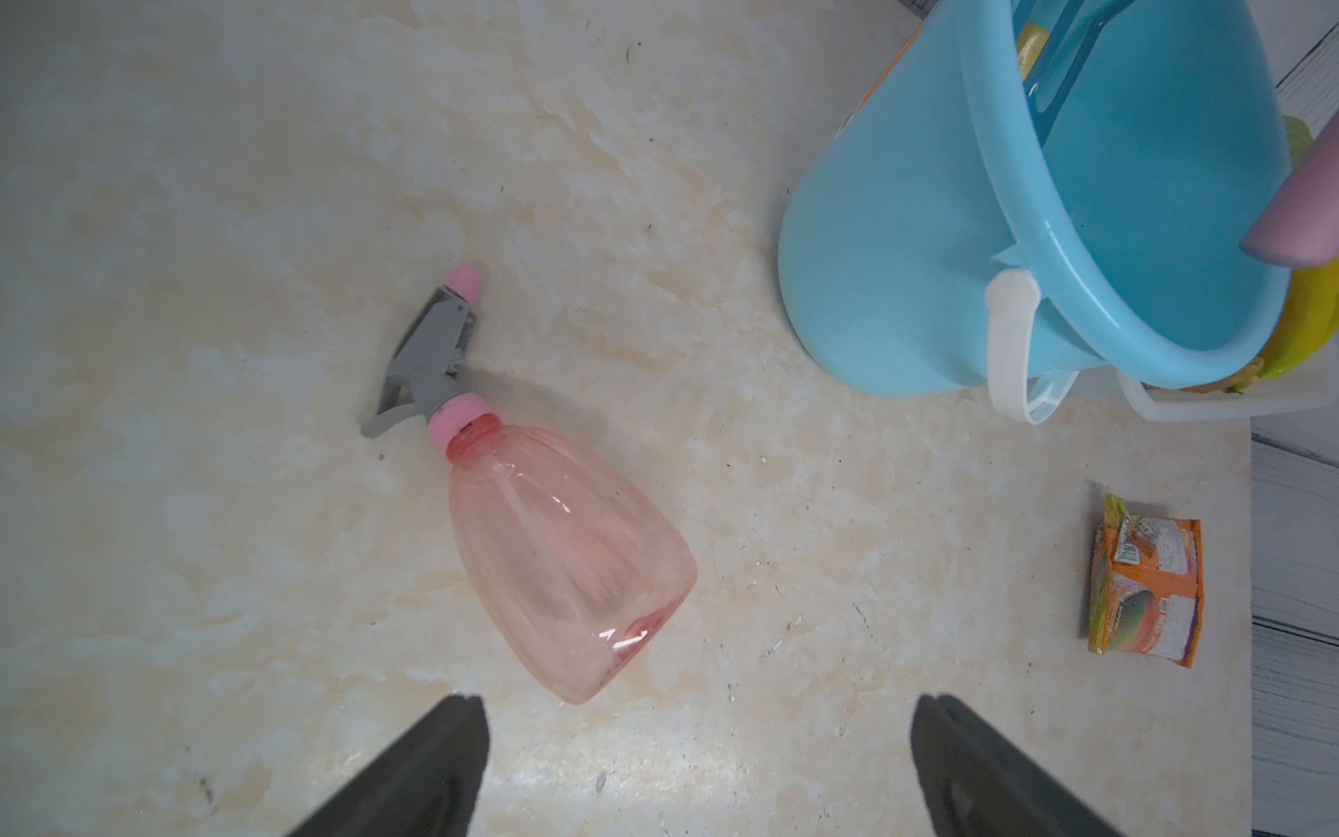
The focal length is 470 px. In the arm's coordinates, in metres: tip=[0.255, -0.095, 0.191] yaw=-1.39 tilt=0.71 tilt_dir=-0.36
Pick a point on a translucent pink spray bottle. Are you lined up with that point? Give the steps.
Translucent pink spray bottle: at (579, 562)
Spot straight below the gripper: (584, 606)
Offset right in the image ≈ -0.001 m
Offset up in the image ≈ 0.016 m
Image right, in the arm's axes = (cos(yaw), sin(yaw)) = (cos(-1.39), sin(-1.39)) = (0.180, -0.984)
Image up, in the arm's axes = (-sin(yaw), cos(yaw)) = (0.984, 0.180)
Move = offset right * image right + offset up * image up = -0.001 * (0.180, -0.984) + 0.016 * (0.984, 0.180) = (0.016, 0.004) m
Target = tip + move = (0.255, -0.095) + (0.016, 0.004) = (0.271, -0.091) m
Length of the move = sqrt(0.016^2 + 0.004^2) = 0.016 m
Lined up (within 0.02 m)? 0.016 < 0.02, so yes
